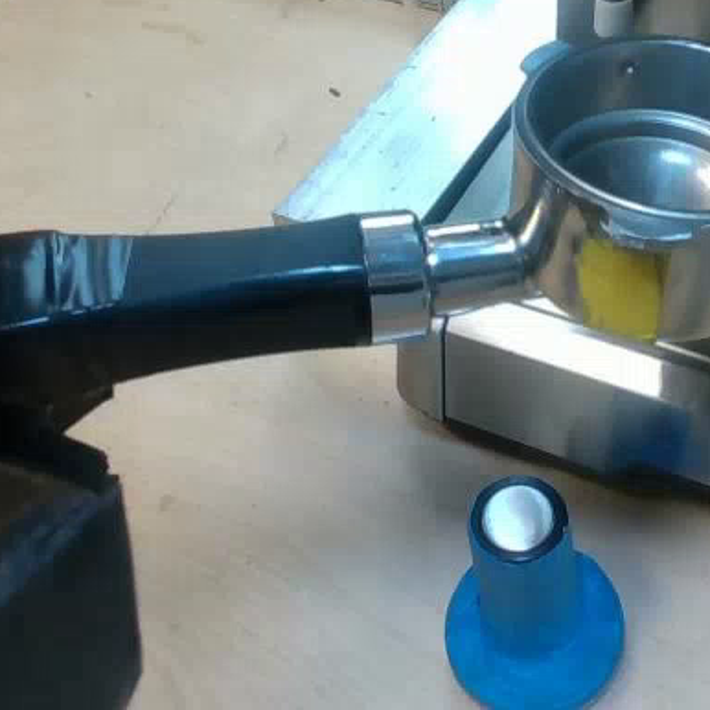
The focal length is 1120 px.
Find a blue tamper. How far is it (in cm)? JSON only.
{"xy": [532, 593], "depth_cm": 27.7}
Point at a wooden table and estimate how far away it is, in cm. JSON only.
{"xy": [183, 103], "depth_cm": 51.1}
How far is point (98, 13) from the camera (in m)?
0.567
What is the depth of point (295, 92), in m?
0.508
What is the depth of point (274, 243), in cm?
21.2
